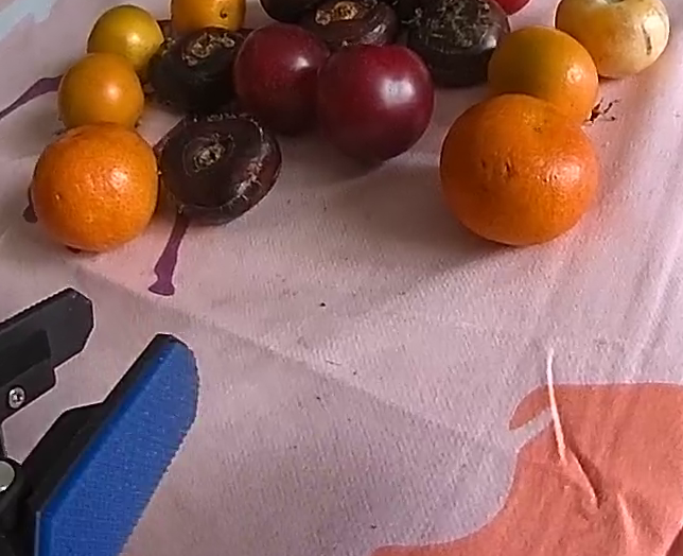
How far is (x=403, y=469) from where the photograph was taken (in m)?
0.158

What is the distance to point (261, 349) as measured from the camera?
0.187 metres

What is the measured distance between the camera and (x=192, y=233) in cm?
22.5

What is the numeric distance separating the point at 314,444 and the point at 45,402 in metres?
0.090

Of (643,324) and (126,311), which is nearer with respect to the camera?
(643,324)

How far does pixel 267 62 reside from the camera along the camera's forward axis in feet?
0.736

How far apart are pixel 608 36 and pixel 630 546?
0.555 feet

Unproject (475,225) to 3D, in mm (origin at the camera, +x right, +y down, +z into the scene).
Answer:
(38, -15, 183)

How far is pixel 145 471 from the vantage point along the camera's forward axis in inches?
4.02

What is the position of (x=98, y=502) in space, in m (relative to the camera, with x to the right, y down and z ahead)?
(-0.035, 0.033, 0.086)

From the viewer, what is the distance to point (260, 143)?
21.5 centimetres

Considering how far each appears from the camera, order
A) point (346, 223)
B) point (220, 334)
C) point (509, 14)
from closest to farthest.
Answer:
point (220, 334), point (346, 223), point (509, 14)

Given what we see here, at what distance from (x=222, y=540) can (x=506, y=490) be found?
7.1cm

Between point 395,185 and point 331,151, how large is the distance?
31 millimetres

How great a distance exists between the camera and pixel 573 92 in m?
0.196

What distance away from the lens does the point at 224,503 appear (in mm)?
161

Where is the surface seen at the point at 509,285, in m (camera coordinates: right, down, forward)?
(0.047, 0.003, 0.182)

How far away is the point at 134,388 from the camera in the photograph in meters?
0.103

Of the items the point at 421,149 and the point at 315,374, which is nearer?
the point at 315,374

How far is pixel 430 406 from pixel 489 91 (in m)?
0.115

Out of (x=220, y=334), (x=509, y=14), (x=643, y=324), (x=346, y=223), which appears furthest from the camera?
(x=509, y=14)

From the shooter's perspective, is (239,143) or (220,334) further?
(239,143)
